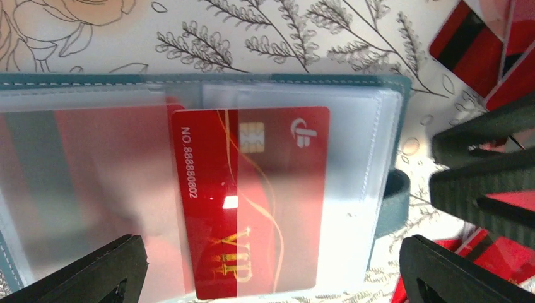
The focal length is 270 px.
[request] Find x, y, z, in cm, such that the red credit card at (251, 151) is at the fingertip point plus (x, y, z) along the camera axes x right, y down, z forward.
[reply] -0.8, -3.4, 0.1
